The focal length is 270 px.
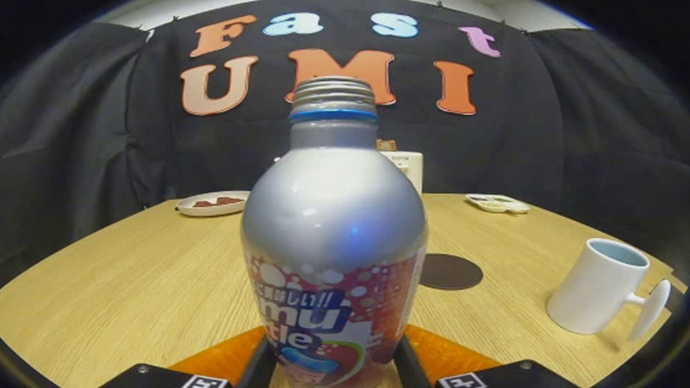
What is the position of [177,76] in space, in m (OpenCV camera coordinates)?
(-0.521, -0.467, 0.674)

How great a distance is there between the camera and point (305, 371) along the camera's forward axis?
9.2 cm

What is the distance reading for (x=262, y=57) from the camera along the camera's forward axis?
666 mm

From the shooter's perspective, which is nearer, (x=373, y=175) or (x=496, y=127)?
(x=373, y=175)

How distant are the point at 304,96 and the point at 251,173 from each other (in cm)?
73.8

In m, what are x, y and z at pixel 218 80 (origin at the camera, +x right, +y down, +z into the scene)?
(-0.367, -0.414, 0.688)

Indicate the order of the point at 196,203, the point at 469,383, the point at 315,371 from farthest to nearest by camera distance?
the point at 196,203 → the point at 315,371 → the point at 469,383

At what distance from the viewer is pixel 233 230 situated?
40.8cm

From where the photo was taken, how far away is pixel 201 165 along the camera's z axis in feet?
2.526

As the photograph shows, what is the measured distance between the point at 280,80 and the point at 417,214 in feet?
2.430

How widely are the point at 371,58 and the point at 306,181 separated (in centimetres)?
73.8

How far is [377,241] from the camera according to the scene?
0.252 feet

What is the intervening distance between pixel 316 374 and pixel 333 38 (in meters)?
0.827

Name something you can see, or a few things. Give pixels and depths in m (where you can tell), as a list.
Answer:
- silver bottle (334,240): 0.074 m
- small plate (212,203)
- shallow tray (497,203)
- dark round coaster (450,271)
- white cup (598,286)
- wooden counter (122,289)

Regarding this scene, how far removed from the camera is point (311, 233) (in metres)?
0.075

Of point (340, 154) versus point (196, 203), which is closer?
point (340, 154)

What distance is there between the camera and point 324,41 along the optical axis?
0.655 m

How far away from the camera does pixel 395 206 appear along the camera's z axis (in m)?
0.083
